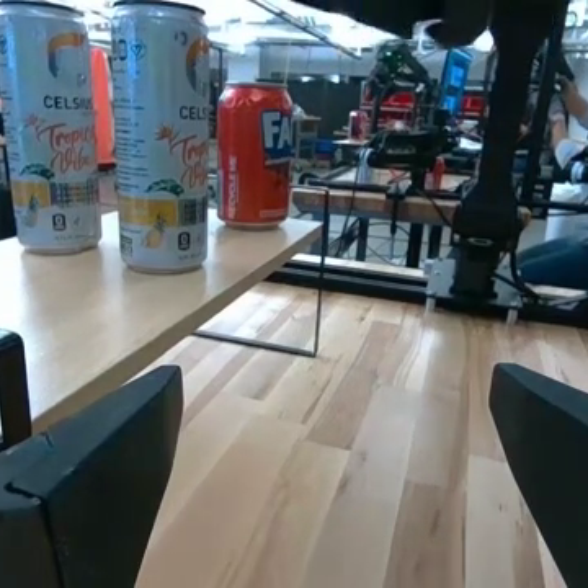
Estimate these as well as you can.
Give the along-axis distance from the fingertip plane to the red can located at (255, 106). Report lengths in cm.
36.2 cm.
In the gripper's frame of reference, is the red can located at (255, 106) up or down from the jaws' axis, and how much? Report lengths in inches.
Up 2.2 in.
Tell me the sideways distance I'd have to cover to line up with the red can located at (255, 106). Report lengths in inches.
Left 1.7 in.
